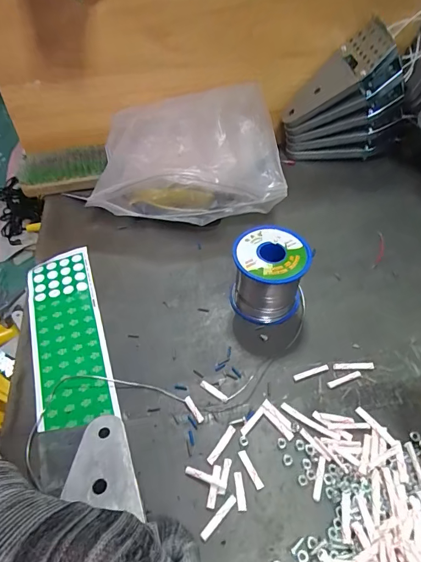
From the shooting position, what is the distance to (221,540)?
245mm

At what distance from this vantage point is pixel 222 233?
425mm

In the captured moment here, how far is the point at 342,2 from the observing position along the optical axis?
473mm

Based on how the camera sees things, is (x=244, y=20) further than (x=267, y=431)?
Yes

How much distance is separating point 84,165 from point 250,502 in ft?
1.313

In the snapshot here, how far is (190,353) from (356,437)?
0.479ft

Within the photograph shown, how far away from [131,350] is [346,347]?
189 millimetres

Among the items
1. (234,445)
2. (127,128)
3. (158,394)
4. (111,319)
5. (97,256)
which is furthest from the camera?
(127,128)

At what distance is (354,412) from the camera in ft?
0.980

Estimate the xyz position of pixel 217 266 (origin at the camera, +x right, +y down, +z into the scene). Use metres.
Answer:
(0.007, -0.015, 0.400)

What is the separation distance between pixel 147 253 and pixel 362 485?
0.288 meters

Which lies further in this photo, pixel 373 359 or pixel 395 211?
pixel 395 211

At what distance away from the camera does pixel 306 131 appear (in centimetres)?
49.9

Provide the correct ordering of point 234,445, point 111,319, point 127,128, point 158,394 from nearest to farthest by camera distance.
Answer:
point 234,445 → point 158,394 → point 111,319 → point 127,128

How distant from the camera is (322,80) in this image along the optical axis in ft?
1.545

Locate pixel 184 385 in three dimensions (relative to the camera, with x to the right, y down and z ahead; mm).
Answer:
(-21, 85, 314)

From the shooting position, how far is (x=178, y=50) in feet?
1.438

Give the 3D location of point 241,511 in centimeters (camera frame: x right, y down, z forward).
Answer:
(2.1, 15.3, 25.5)

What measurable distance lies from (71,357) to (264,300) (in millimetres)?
174

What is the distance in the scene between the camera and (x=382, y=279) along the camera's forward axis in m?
0.393

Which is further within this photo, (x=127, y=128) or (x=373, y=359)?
(x=127, y=128)

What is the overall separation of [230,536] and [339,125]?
0.464 metres

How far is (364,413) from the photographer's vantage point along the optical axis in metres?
0.297
